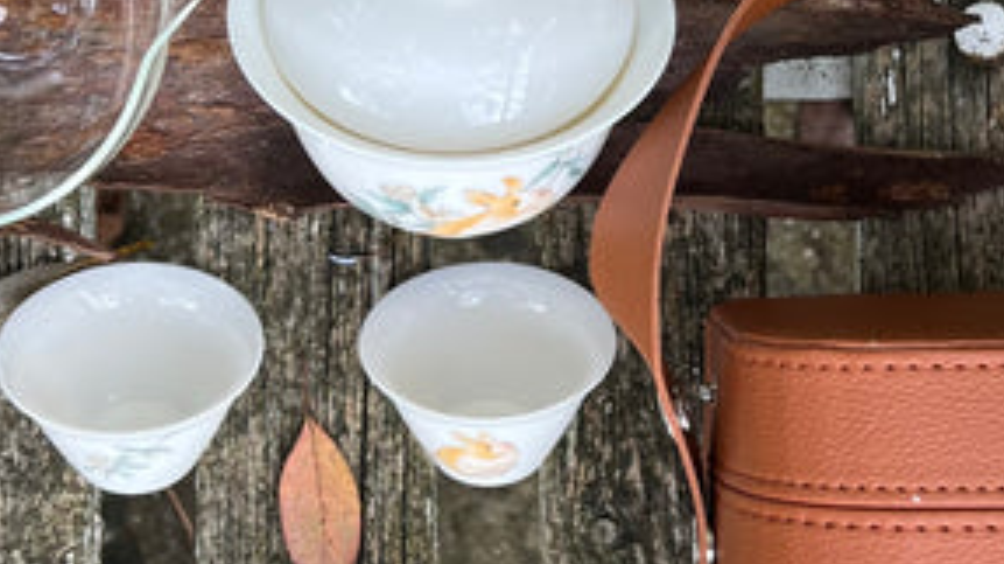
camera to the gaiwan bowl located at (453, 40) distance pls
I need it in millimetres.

621

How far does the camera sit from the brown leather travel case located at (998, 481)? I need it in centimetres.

63.8

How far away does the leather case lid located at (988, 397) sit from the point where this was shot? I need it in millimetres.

635

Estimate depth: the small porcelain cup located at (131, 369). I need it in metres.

0.716

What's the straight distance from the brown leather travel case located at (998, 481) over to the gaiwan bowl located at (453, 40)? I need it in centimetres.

15.7

